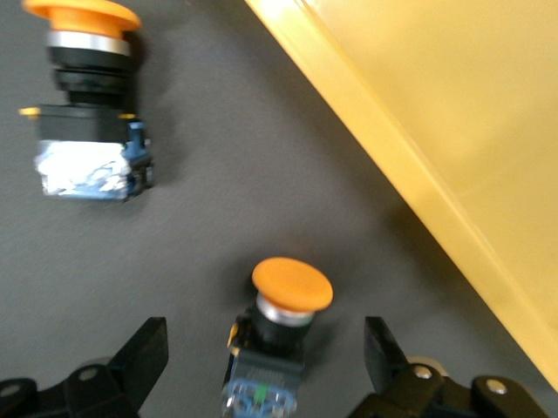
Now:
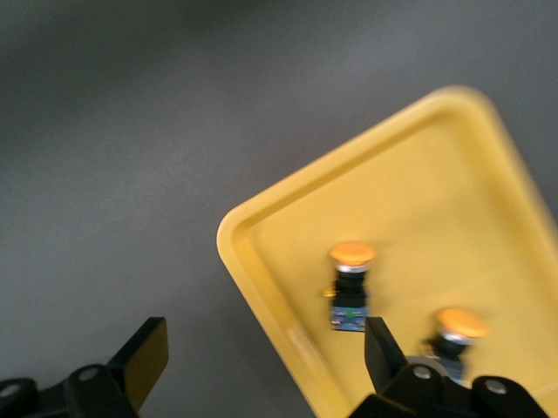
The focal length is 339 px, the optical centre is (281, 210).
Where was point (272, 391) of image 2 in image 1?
[345, 273]
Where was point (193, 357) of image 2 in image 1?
[165, 242]
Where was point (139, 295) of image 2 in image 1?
[2, 126]
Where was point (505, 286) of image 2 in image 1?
out of view
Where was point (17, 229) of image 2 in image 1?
out of view
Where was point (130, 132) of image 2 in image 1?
out of view
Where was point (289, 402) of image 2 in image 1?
[383, 287]
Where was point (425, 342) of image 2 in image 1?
out of view
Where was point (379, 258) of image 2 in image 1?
out of view
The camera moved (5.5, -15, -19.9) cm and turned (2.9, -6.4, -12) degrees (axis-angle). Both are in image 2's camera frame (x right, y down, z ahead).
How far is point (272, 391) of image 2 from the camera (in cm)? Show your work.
Same point in image 1: (345, 273)
Lens distortion: small
With the camera's turn undone = (345, 273) rotated by (-2.9, 6.4, 12) degrees = (369, 309)
Shift in x = 369 - 272 = 97 px
Pixels from centre = 369 - 281 = 88 px
Depth = (focal length · move right - pixels from centre · move ahead) / shift = (339 · 5.5 - 88 · (-19.9)) / 97 = (1864.5 - (-1751.2)) / 97 = 3615.7 / 97 = 37.3 cm
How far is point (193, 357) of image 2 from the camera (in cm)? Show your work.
Same point in image 1: (165, 242)
Lens distortion: small
With the camera's turn undone = (165, 242) rotated by (-2.9, 6.4, 12) degrees = (200, 238)
Shift in y = 238 - 357 = -119 px
Pixels from centre = 238 - 210 = 28 px
Depth = (focal length · move down - pixels from centre · move ahead) / shift = (339 · (-15) - 28 · (-19.9)) / (-119) = (-5085 - (-557.2)) / (-119) = -4527.8 / (-119) = 38.0 cm
